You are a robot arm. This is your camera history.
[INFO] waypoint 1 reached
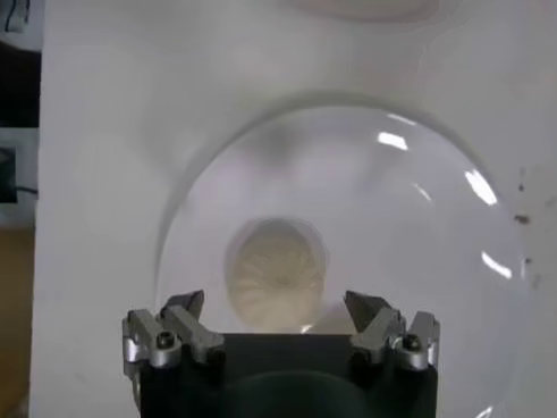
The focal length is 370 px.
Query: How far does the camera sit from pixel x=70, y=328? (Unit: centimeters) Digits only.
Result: 30.6
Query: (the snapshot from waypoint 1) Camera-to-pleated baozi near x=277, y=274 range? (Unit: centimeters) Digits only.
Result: 32.4
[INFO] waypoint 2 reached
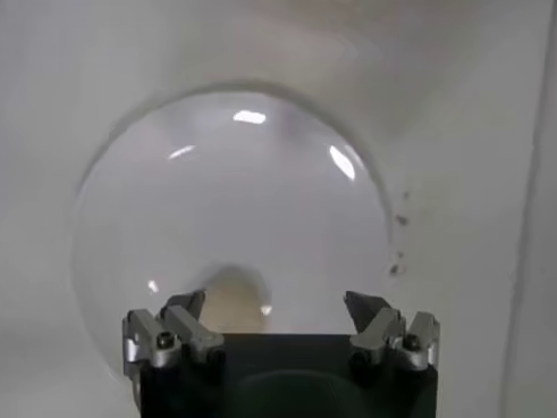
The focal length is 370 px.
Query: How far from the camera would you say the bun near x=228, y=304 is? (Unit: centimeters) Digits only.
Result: 37.5
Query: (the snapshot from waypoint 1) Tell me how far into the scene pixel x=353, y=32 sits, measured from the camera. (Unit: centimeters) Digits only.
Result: 34.9
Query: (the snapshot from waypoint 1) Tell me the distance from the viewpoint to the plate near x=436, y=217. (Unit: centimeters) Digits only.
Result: 33.4
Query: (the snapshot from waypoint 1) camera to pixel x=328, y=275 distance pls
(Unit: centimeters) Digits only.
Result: 33.0
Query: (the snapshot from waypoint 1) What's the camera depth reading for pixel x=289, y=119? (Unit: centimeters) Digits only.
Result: 31.1
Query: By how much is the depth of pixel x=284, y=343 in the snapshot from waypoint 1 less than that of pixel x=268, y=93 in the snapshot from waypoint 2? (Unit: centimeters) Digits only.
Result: 23.1
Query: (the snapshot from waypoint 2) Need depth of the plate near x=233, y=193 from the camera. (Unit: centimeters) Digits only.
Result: 37.6
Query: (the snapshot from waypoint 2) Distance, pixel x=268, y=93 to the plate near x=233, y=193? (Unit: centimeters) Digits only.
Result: 11.1
